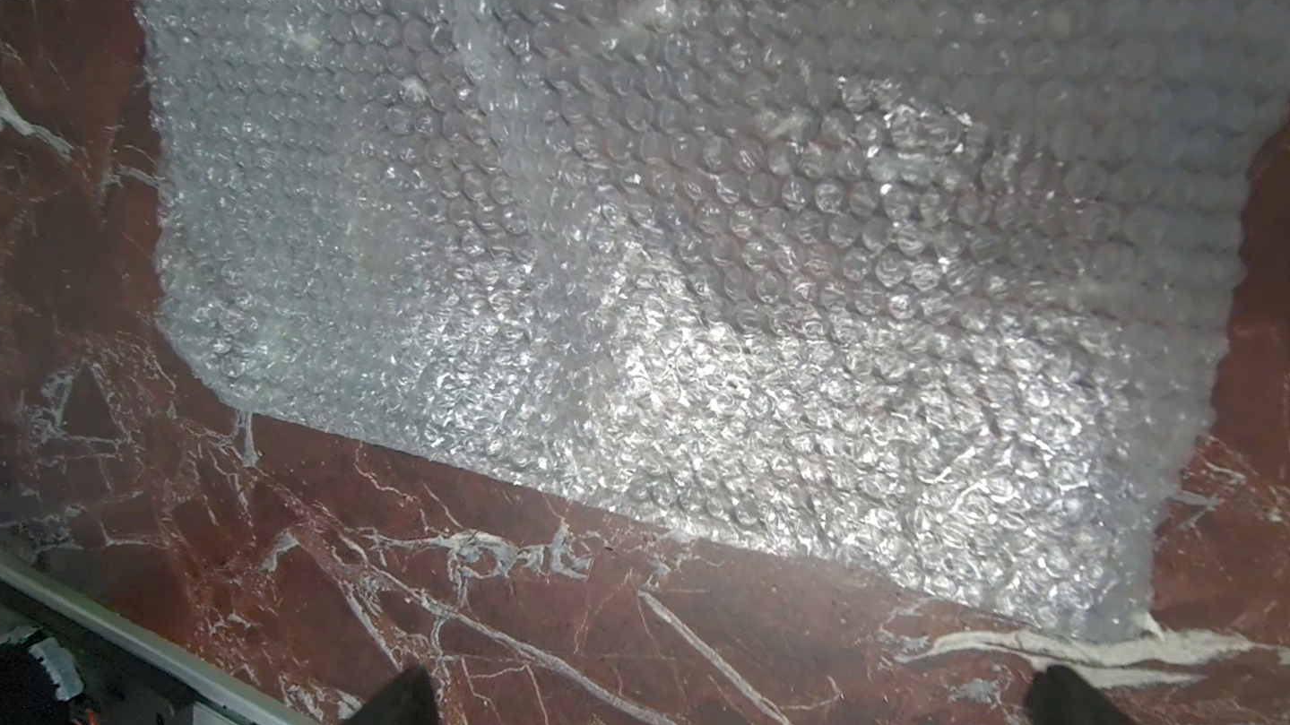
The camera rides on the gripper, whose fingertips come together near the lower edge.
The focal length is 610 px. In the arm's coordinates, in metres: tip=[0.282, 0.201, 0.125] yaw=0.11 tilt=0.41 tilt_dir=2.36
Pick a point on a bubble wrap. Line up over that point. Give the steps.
Bubble wrap: pixel (706, 161)
Where the gripper would land: (825, 459)
Gap right in the image ≈ -0.041 m
Gap up in the image ≈ 0.093 m
Image right, in the arm's axes = (cos(yaw), sin(yaw)) = (cos(0.11), sin(0.11)) = (0.994, 0.110)
Image up, in the arm's axes = (-sin(yaw), cos(yaw)) = (-0.110, 0.994)
Move = gap right * image right + gap up * image up = -0.041 * (0.994, 0.110) + 0.093 * (-0.110, 0.994) = (-0.051, 0.088) m
Goal = tip + move = (0.282, 0.201) + (-0.051, 0.088) = (0.231, 0.289) m
Length of the move = sqrt((-0.051)^2 + 0.088^2) = 0.102 m
Already lined up (within 0.02 m)? 0.102 >= 0.02, so no
